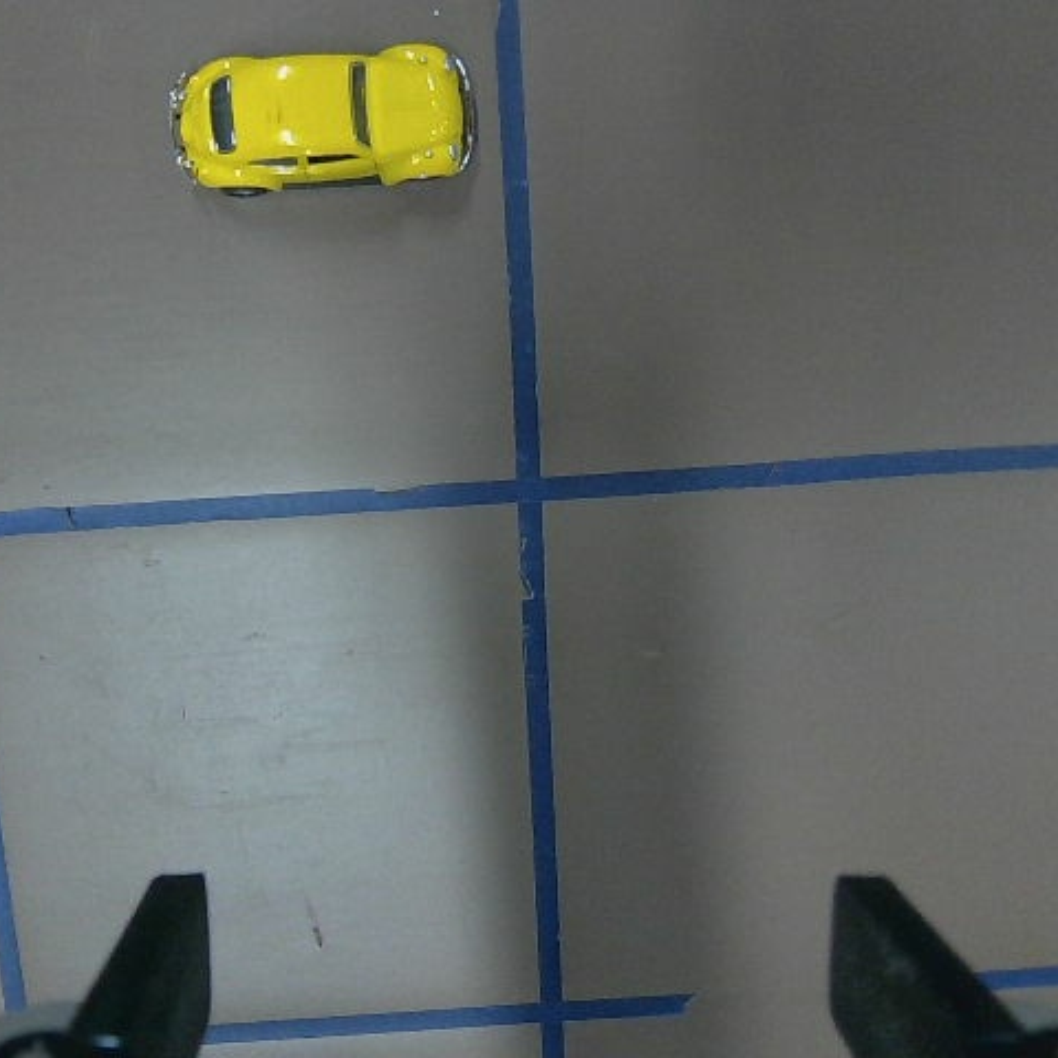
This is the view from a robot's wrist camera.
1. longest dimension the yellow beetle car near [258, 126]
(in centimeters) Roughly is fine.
12 cm
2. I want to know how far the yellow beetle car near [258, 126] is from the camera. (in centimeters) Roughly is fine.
38 cm
